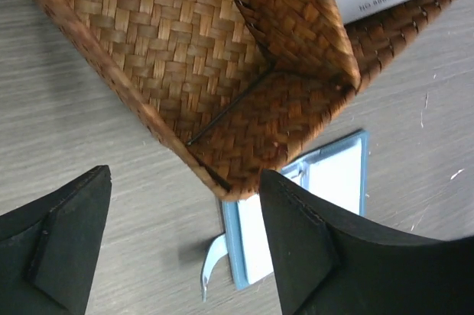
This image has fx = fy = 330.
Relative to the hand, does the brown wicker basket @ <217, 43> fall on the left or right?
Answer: right
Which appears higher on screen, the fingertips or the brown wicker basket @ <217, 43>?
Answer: the brown wicker basket @ <217, 43>
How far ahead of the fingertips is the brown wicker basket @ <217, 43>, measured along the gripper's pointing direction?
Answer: 0.100 m
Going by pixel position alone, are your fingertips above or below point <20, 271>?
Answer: above
